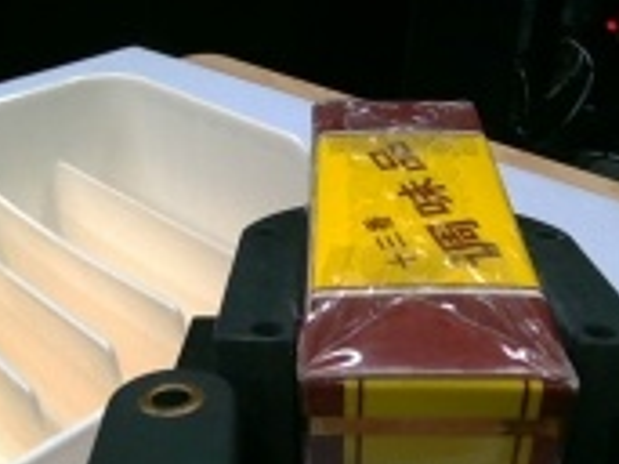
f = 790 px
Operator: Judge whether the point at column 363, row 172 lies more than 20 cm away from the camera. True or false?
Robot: False.
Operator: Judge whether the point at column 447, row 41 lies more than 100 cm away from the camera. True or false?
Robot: True.
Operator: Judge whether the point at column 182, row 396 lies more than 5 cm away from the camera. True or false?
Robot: True.
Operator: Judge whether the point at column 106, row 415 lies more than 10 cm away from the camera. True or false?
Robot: False.
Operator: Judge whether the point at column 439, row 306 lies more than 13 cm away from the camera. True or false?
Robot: False.
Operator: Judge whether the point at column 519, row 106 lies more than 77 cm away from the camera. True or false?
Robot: True.
